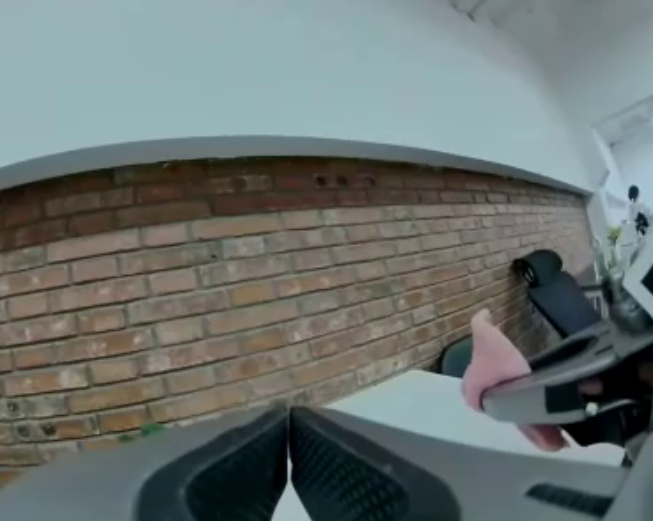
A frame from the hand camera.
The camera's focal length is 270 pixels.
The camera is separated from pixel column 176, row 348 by 520 mm.
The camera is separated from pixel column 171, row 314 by 531 mm.
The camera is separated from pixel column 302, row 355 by 651 mm.
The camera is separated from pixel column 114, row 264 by 492 mm.
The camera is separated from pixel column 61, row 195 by 452 mm.
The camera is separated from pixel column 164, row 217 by 565 mm.
